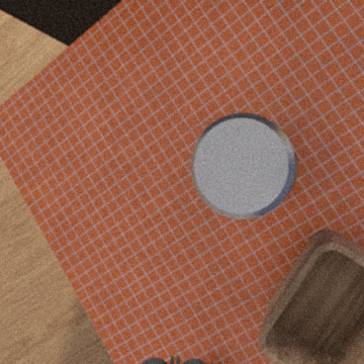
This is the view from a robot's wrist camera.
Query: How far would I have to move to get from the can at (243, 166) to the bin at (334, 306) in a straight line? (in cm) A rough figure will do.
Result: 18 cm
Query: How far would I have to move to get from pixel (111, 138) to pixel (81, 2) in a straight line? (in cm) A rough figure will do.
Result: 50 cm
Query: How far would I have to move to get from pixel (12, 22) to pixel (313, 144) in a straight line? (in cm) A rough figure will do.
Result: 130 cm
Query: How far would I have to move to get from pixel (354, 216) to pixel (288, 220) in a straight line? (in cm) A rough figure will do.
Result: 6 cm
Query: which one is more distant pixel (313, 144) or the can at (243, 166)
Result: Pixel (313, 144)
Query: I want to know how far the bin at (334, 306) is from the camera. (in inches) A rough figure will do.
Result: 12 in
